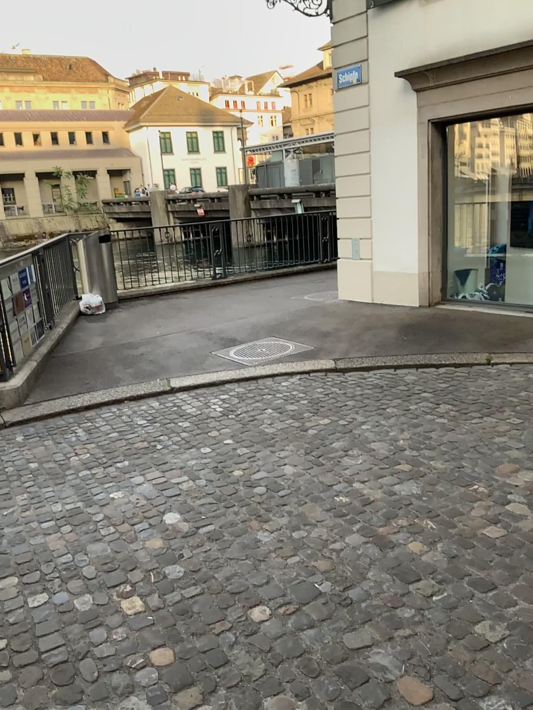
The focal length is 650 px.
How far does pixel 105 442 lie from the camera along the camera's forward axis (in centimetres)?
471

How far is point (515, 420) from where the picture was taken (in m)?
4.22

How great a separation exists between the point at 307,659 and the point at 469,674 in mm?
525

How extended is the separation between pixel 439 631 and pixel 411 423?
2.19 meters

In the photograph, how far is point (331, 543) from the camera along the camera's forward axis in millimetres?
2952

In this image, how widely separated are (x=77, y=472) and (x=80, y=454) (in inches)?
13.3

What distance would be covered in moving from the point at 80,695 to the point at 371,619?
1035mm

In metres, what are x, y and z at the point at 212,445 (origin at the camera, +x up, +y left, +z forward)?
(-0.61, 0.36, 4.40)

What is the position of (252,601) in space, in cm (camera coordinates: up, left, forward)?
(-97, 6, 257)

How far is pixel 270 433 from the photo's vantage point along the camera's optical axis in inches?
177

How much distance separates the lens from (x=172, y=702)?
6.88ft

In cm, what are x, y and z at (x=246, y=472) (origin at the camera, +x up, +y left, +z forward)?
(-70, 12, 387)

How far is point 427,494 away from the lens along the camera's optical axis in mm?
3330

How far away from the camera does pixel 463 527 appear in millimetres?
2953

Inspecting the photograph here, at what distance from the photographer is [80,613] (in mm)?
2619

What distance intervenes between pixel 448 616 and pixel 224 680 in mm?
827

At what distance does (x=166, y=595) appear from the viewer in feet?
8.81

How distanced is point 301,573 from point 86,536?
1183mm
